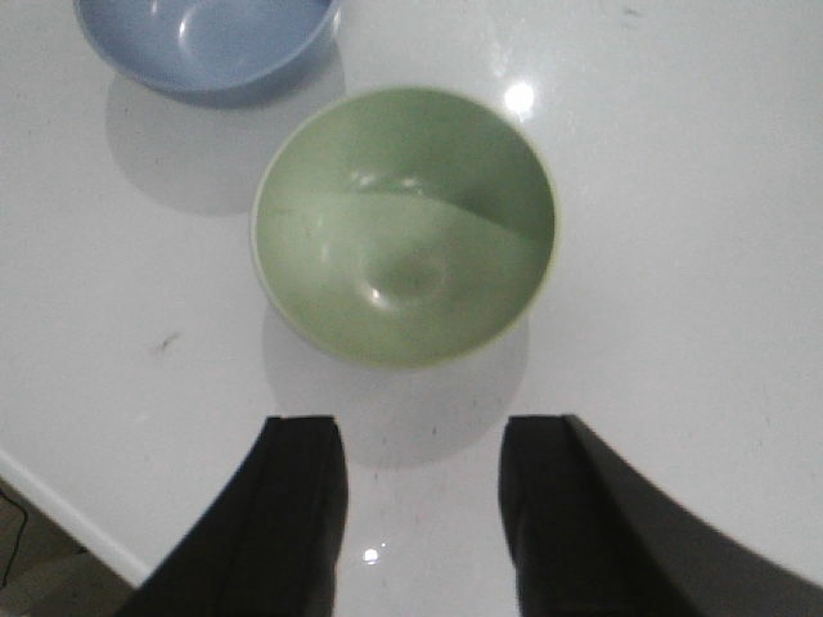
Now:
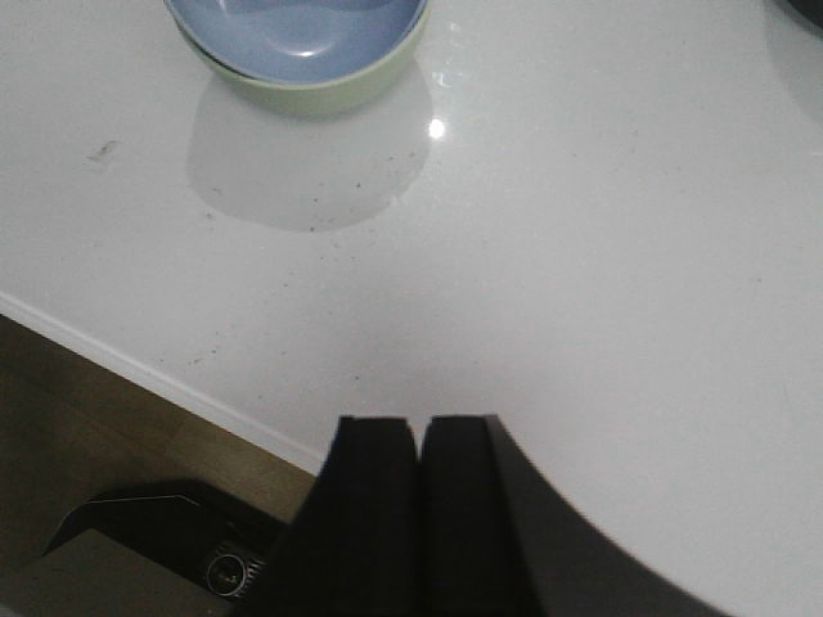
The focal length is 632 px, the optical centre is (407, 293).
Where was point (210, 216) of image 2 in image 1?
hidden
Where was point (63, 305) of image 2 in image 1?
[102, 532]
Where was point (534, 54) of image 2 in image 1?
[659, 294]
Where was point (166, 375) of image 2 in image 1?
out of view
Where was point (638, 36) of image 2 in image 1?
[790, 288]
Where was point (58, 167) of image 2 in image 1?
[112, 361]
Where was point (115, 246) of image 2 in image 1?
[162, 468]
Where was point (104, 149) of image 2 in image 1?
[163, 345]
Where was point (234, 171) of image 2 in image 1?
[298, 394]
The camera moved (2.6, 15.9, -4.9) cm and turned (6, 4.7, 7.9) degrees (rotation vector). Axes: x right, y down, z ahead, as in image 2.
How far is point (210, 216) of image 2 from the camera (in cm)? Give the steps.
Same point in image 1: hidden, so can't triangulate
Depth by eye ≈ 34.3 cm
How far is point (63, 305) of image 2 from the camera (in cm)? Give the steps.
Same point in image 1: (102, 532)
Lens distortion: small
With the camera's turn undone = (102, 532) rotated by (-6, -4.7, -7.9) degrees = (62, 672)
Disparity in y = 672 - 305 = 367 px
Pixels from centre = 672 - 293 = 379 px
Depth = (focal length * move down - pixels from centre * move ahead) / disparity = (632 * 15.9 - 379 * (-4.9)) / 367 = (10048.8 - (-1857.1)) / 367 = 11905.9 / 367 = 32.4 cm
